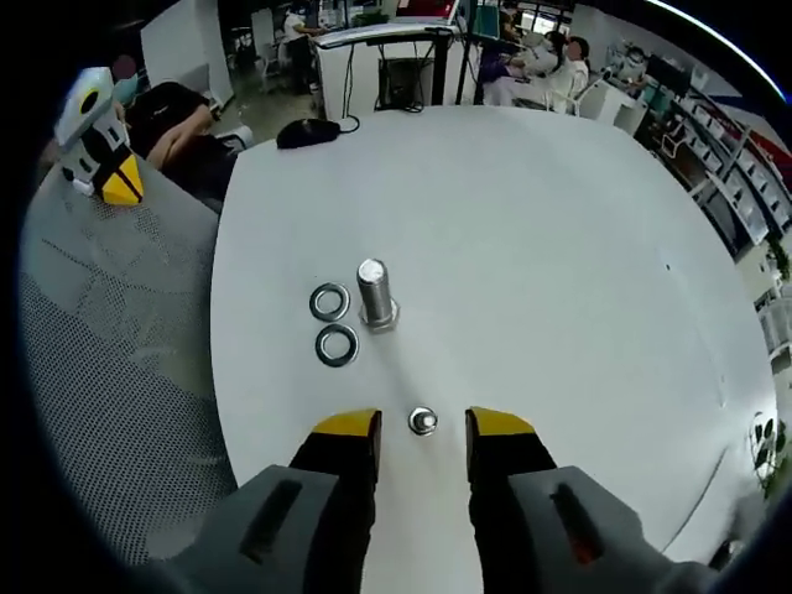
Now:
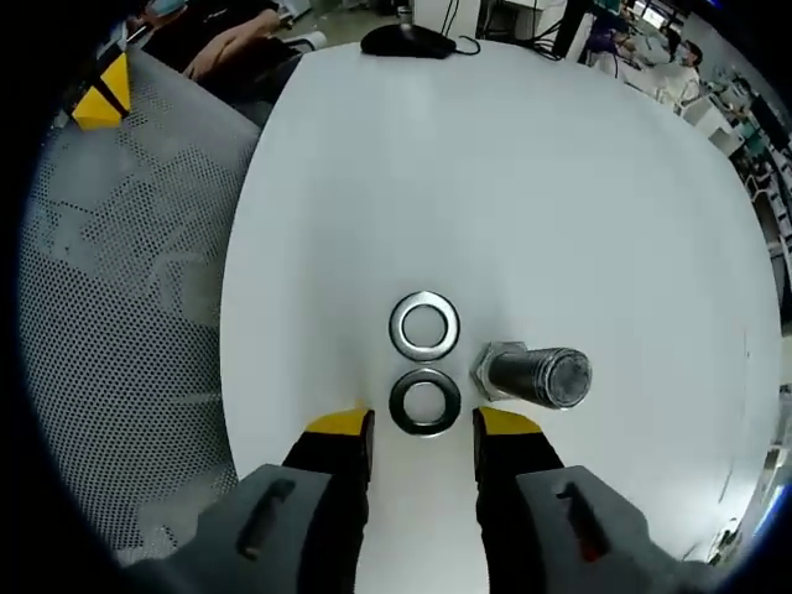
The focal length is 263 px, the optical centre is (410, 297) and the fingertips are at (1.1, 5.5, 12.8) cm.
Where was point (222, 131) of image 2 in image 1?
[191, 219]
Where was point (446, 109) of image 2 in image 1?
[353, 175]
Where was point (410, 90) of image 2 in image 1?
[318, 170]
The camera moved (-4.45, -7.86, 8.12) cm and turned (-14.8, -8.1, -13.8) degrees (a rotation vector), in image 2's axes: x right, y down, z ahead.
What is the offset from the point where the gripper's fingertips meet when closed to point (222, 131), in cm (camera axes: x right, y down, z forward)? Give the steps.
In image 1: (191, 219)
Lens distortion: too large to triangulate
Depth ≈ 14.7 cm
Right of the camera ≈ -16.3 cm
Down from the camera ≈ -14.3 cm
From the fingertips = (right, down, depth) - fingertips = (-16.3, -14.3, 14.7) - (1.1, 5.5, 12.8) = (-17.4, -19.8, 1.9) cm
Between the fingers? no
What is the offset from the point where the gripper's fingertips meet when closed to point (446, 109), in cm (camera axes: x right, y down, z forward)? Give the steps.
In image 1: (353, 175)
Lens distortion: too large to triangulate
Depth ≈ 17.7 cm
Right of the camera ≈ 2.9 cm
Down from the camera ≈ -15.8 cm
From the fingertips = (right, down, depth) - fingertips = (2.9, -15.8, 17.7) - (1.1, 5.5, 12.8) = (1.8, -21.3, 4.9) cm
Between the fingers? no
